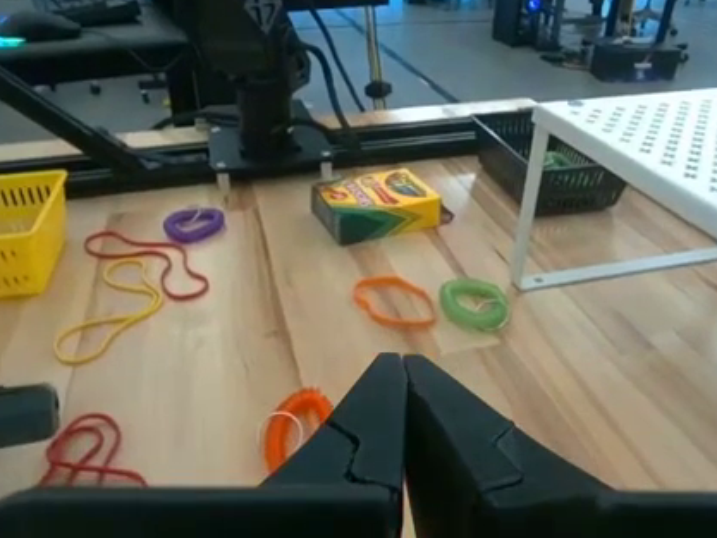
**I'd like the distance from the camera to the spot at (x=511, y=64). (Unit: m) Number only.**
3.87

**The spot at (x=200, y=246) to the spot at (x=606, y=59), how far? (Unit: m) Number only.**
3.81

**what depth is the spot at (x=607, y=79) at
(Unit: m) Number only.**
3.63

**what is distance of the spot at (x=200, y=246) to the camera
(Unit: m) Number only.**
0.47

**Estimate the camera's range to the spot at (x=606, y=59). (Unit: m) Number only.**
3.60

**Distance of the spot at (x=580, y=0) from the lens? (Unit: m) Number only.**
4.07

